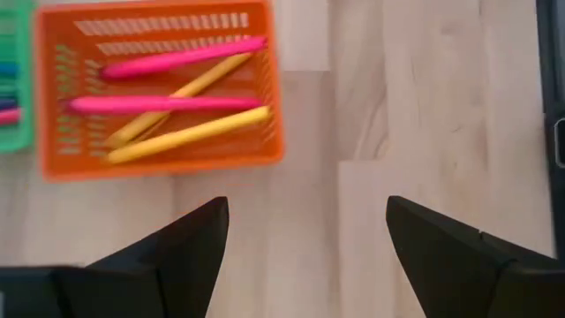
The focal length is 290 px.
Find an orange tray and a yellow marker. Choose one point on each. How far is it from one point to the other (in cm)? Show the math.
Orange tray: at (91, 35), depth ≈ 20.7 cm
Yellow marker: at (169, 140), depth ≈ 20.5 cm
Gap across the image ≈ 9.7 cm
Depth gap = 20.7 − 20.5 = 0.2 cm
Total distance = √(gap across the image² + depth gap²) = √(9.7² + 0.2²) = 9.7 cm
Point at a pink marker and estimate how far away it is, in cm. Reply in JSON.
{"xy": [152, 64], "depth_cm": 21.6}
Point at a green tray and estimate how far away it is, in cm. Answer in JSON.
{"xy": [20, 141], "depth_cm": 17.9}
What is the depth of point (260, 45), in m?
0.201
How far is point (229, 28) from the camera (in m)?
0.214
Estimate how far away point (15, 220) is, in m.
0.229
